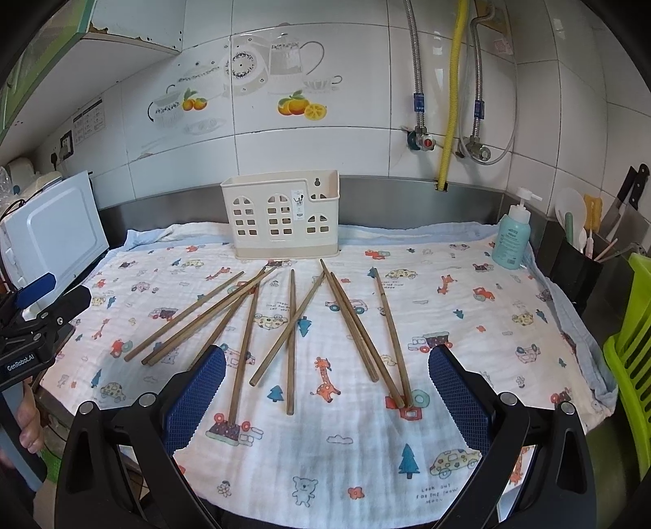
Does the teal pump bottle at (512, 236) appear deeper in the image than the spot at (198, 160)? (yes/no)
No

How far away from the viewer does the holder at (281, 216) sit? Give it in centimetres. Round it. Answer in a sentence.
The camera is 39cm from the holder at (281, 216).

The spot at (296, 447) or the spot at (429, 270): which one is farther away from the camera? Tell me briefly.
Looks like the spot at (429, 270).

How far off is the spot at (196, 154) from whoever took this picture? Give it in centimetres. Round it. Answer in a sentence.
It's roughly 47cm from the lens.

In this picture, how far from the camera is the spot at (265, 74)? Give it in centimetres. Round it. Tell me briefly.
38cm, roughly.

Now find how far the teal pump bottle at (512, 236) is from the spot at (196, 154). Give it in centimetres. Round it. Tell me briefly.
Estimated: 69cm.

